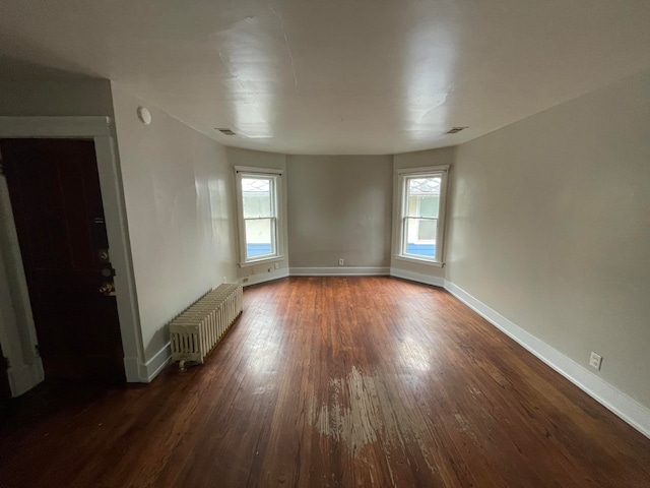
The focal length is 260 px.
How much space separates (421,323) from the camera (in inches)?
131

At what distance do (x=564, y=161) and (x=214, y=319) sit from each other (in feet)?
12.1

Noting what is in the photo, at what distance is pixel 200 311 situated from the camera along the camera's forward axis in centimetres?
275

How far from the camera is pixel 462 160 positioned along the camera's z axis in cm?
404

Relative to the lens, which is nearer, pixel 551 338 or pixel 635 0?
pixel 635 0

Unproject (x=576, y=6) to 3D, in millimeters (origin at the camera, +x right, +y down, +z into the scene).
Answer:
(1110, -1047, 1141)

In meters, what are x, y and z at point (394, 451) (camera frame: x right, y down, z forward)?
(0.44, 1.30, 1.62)

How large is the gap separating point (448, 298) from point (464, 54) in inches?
139

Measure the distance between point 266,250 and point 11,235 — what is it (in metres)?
3.45

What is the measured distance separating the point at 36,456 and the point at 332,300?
10.5 feet

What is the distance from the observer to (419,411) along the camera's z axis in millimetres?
1938

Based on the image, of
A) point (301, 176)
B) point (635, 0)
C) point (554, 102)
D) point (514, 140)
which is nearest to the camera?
point (635, 0)

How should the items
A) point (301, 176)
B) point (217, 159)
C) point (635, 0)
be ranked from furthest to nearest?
1. point (301, 176)
2. point (217, 159)
3. point (635, 0)

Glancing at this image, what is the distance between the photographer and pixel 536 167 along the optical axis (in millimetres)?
2605

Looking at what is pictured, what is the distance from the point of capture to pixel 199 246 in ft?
10.5

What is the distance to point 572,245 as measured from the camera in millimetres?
2258

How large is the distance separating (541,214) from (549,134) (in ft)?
2.44

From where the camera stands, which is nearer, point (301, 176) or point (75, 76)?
point (75, 76)

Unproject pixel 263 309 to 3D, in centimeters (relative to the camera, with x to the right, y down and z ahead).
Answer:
(-90, 96, 380)

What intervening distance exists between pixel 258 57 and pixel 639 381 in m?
3.31

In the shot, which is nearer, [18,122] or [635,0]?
[635,0]

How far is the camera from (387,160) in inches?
203

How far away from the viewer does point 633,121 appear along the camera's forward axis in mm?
1803
